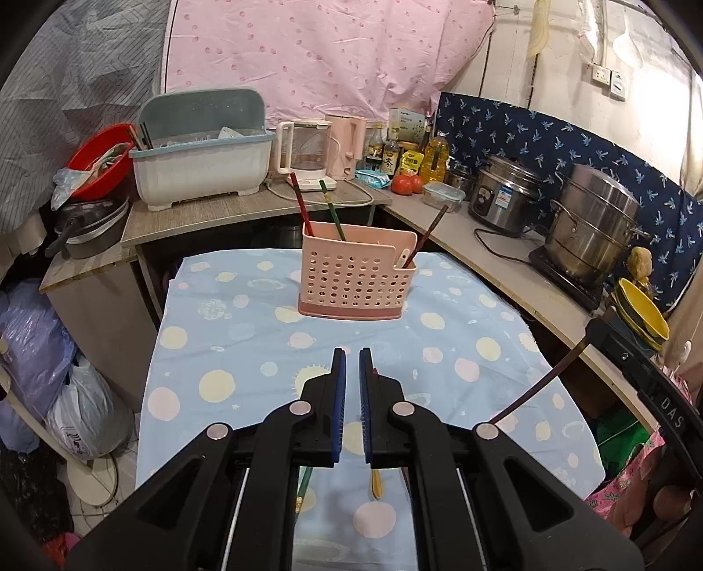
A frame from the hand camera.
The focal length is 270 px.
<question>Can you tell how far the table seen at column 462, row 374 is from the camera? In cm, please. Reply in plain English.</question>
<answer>The table seen at column 462, row 374 is at a depth of 40 cm.</answer>
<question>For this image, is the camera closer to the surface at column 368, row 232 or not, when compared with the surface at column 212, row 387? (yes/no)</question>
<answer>No.</answer>
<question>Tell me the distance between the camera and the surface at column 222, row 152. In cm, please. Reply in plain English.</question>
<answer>Along the camera's viewing axis, the surface at column 222, row 152 is 57 cm out.</answer>
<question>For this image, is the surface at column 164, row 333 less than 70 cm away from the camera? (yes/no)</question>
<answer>Yes.</answer>
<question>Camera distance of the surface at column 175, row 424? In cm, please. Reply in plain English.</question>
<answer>In this image, the depth of the surface at column 175, row 424 is roughly 25 cm.</answer>
